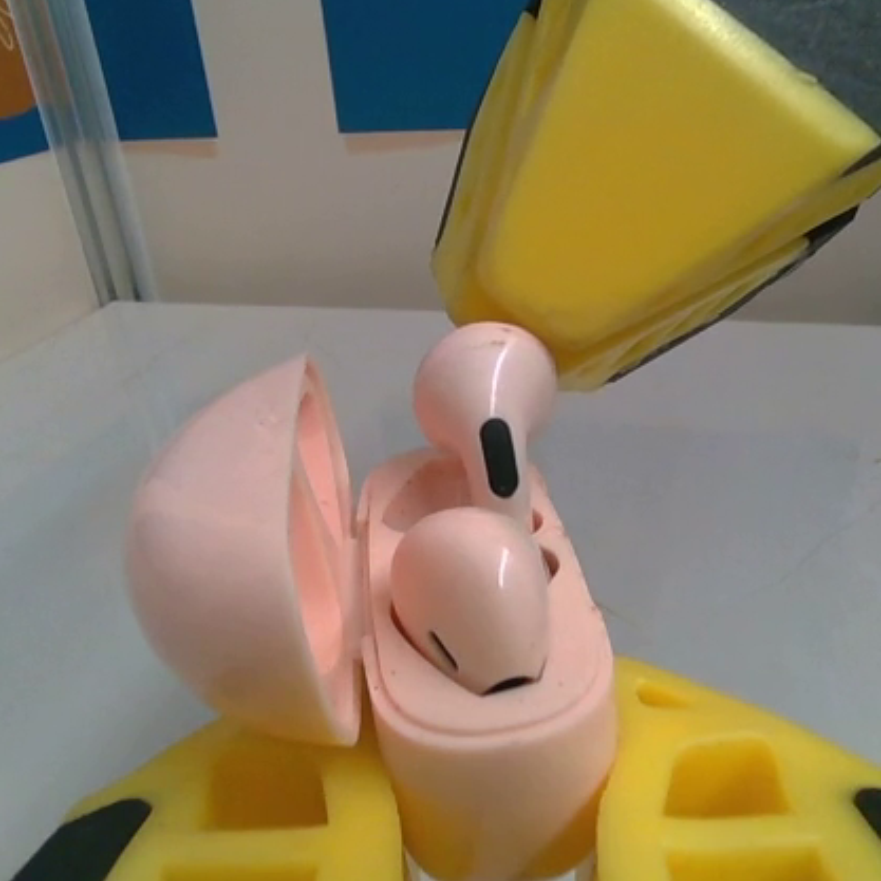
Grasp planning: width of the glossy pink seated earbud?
roughly 1.4 centimeters

